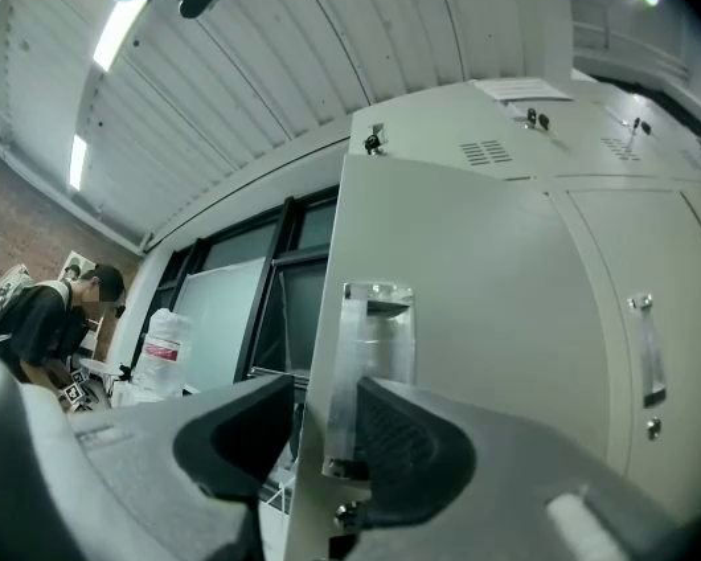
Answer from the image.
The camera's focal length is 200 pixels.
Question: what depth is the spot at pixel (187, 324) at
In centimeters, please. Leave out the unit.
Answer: 91

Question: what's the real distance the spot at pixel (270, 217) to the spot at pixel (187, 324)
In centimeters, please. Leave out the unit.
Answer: 135

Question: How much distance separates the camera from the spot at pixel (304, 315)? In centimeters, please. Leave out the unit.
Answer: 132

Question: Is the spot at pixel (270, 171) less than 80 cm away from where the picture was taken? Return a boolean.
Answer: false

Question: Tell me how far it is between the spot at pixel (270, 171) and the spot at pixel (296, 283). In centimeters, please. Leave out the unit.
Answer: 105

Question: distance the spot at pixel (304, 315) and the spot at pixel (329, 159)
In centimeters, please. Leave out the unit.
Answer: 119

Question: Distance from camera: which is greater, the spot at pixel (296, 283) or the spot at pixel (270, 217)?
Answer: spot at pixel (270, 217)

